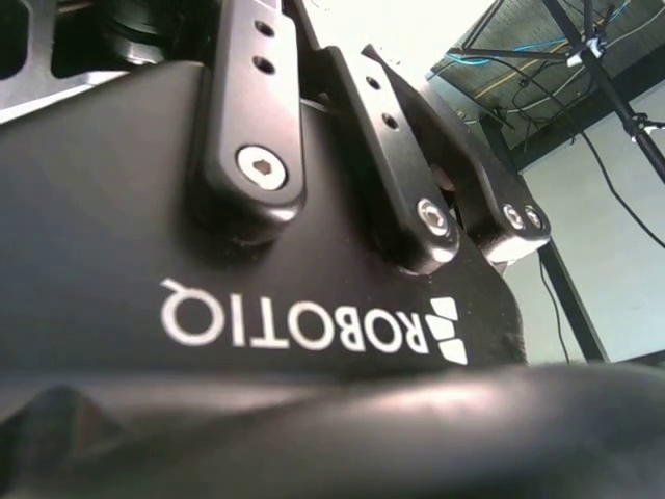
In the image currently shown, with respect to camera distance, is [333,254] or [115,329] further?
[333,254]

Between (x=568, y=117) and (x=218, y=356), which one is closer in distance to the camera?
(x=218, y=356)

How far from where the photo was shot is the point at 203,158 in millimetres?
67

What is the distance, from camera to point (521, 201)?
0.120m

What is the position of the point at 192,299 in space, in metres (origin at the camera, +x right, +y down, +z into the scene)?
(-0.020, 0.008, 0.060)

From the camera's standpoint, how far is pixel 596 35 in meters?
0.702

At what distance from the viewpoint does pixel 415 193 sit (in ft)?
0.289

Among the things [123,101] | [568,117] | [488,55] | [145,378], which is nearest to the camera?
[145,378]

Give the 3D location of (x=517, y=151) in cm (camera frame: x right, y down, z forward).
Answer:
(61.9, -31.9, 135.0)

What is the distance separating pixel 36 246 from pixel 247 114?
0.132 feet

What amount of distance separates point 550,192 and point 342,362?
4.922 ft

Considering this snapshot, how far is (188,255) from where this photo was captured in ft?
0.208

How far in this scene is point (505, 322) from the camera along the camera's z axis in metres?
0.096

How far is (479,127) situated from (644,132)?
610 mm

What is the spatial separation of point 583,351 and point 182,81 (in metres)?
1.097

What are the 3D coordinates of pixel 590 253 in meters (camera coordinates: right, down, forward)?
(0.807, 0.015, 1.264)

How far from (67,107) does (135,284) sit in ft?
0.111

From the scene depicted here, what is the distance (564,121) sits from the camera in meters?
1.287

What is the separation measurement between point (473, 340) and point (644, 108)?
1.389 meters

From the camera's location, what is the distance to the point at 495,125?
1.262 metres

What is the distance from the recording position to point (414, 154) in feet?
0.321

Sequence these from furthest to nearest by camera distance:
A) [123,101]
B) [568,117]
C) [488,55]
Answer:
[568,117], [488,55], [123,101]
